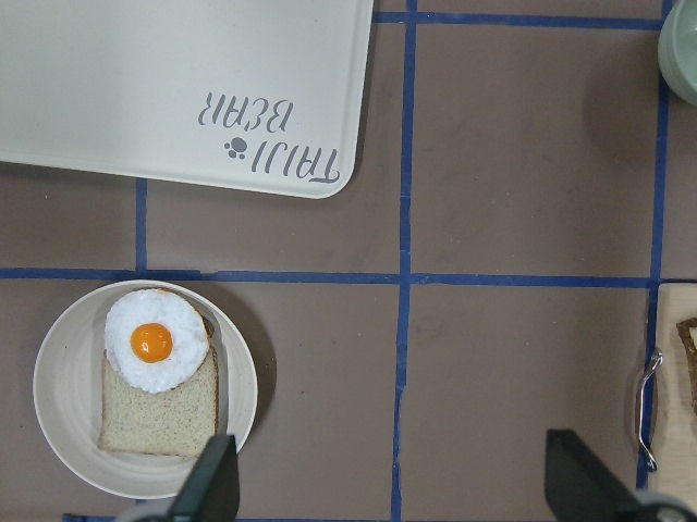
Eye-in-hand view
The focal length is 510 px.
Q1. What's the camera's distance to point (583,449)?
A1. Around 13.0cm.

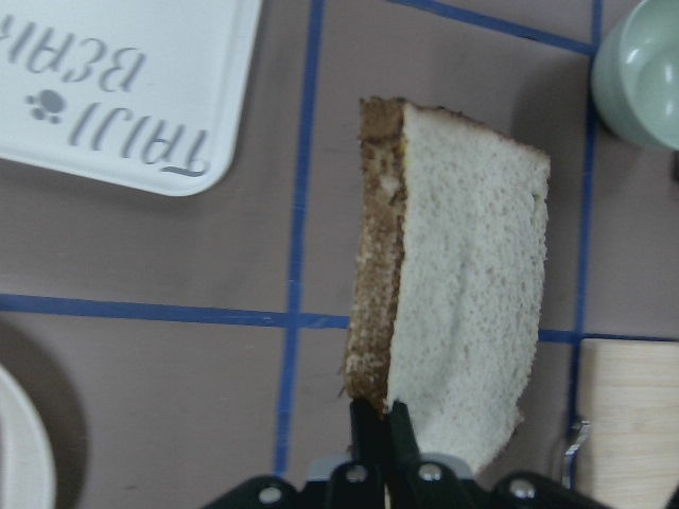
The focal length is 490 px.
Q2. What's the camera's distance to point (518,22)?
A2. Around 36.7cm.

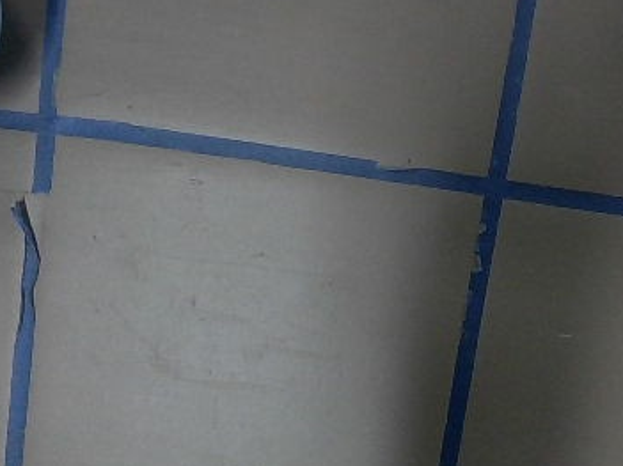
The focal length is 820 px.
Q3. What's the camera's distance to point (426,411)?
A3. Around 45.0cm.

